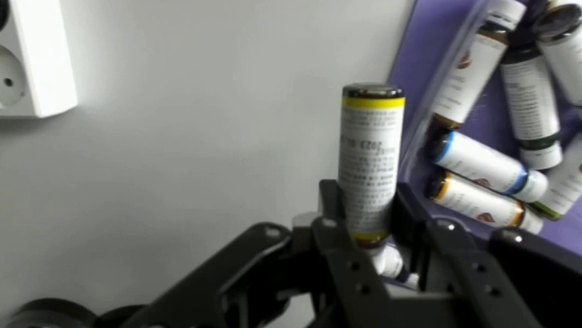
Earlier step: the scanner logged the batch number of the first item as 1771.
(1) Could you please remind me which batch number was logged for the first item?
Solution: 1771
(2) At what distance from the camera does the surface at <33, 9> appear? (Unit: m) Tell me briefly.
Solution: Maybe 0.238 meters.
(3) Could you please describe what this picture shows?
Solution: A black gripper holds a small labelled bottle above a pale grey surface, with a purple container of similar bottles on the right and part of a white power socket at the upper left.
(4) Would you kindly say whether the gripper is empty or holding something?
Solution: Holding something
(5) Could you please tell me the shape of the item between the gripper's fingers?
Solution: Cylindrical
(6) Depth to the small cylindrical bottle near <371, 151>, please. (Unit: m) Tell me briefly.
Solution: I'd estimate 0.149 meters.
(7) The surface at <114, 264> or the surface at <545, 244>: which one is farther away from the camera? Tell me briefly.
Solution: The surface at <114, 264>, it's more distant.
